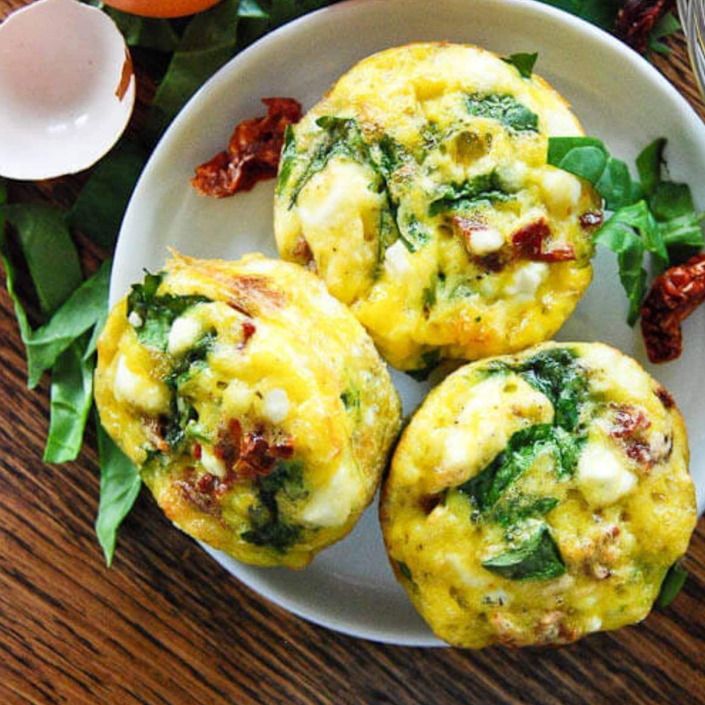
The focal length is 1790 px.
i need the depth for the white ceramic plate -> 39.8 cm
Straight-line distance, the egg muffin at pixel column 440, row 204 to the white ceramic plate at pixel column 600, row 314? -> 5.3 cm
The egg muffin at pixel column 440, row 204 — depth? -> 36.6 cm
